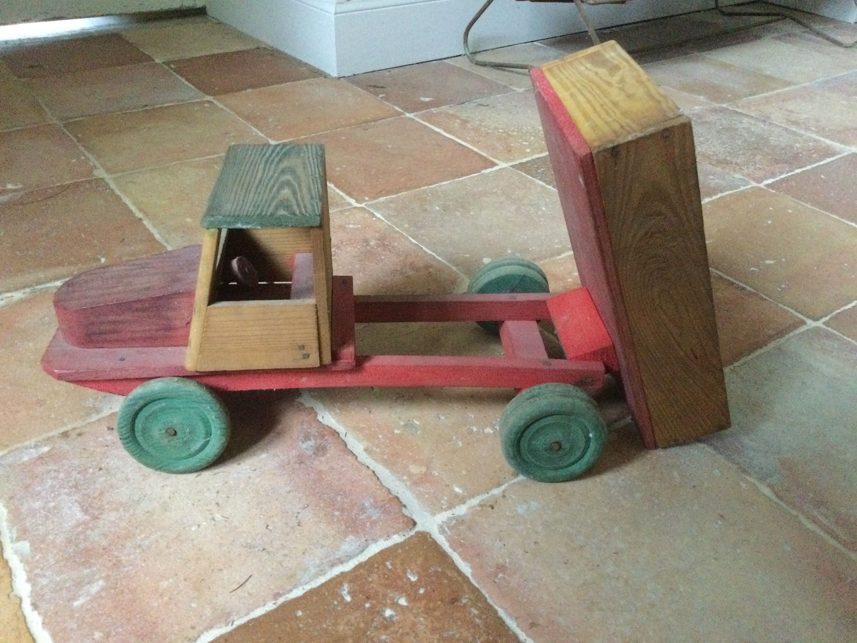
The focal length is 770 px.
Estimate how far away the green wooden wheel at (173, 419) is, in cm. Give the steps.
Opposite edges: (116, 424), (230, 425)
True size ~ 7.3 cm
Size in the image = sqrt((230 - 116)**2 + (425 - 424)**2) = 114 px
Depth = focal length * true size / size in the image = 770 * 7.3 / 114 = 49.3 cm
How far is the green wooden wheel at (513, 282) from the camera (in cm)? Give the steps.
Opposite edges: (477, 322), (541, 269)
True size ~ 6.9 cm
Size in the image = sqrt((541 - 477)**2 + (322 - 269)**2) = 83 px
Depth = focal length * true size / size in the image = 770 * 6.9 / 83 = 64.0 cm
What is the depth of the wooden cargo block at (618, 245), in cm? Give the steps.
Opposite edges: (598, 45), (690, 440)
True size ~ 27.9 cm
Size in the image = sqrt((690 - 598)**2 + (440 - 45)**2) = 406 px
Depth = focal length * true size / size in the image = 770 * 27.9 / 406 = 52.9 cm
